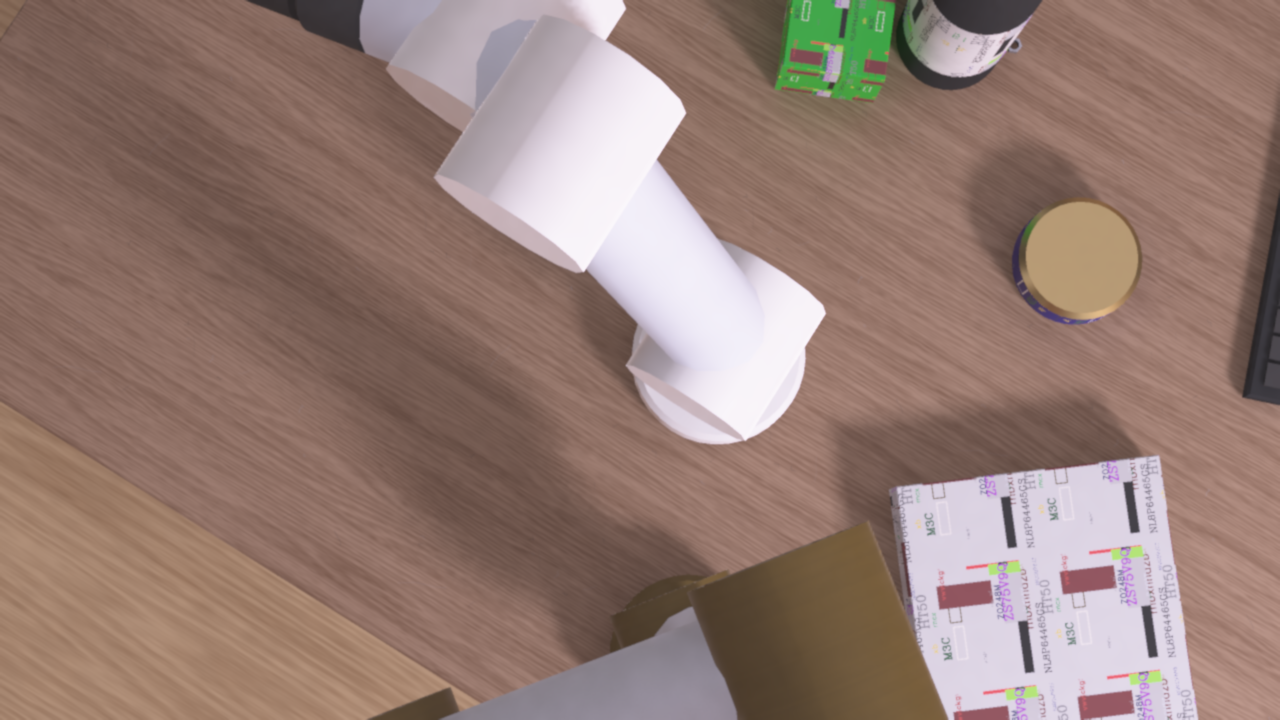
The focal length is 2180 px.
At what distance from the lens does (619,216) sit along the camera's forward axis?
112.6cm

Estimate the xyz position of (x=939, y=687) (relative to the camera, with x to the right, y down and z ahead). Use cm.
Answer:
(20.0, 21.8, 145.3)

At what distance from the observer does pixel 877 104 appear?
5.035 feet

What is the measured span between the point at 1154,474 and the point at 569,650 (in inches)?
16.30

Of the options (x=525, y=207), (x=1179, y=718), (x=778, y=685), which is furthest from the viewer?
(x=1179, y=718)

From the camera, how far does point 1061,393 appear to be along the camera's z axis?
1514 mm

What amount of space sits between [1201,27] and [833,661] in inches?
32.76

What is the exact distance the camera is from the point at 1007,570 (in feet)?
4.797

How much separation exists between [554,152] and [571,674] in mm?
257

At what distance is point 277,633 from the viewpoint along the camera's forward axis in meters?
2.166

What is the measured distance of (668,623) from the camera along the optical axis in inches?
51.61

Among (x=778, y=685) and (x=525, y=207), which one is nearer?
(x=778, y=685)

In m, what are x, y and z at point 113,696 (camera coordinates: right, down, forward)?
(-0.521, 0.333, 2.156)

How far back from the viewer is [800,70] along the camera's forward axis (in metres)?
1.473

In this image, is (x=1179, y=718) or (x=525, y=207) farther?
(x=1179, y=718)

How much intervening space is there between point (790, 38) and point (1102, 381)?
1.060 ft

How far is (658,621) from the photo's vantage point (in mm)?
1345
